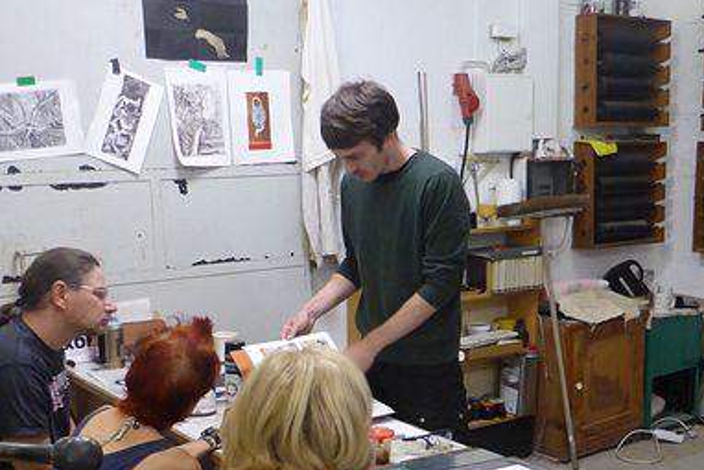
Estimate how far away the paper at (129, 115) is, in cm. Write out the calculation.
Edges: (138, 74), (109, 165)
Physical span ~ 35.8 cm
Span in pixels = sqrt((138 - 109)**2 + (165 - 74)**2) = 96 px
Focal length ~ 980 px
Depth = focal length * physical span / span in pixels = 980 * 35.8 / 96 = 365.5 cm
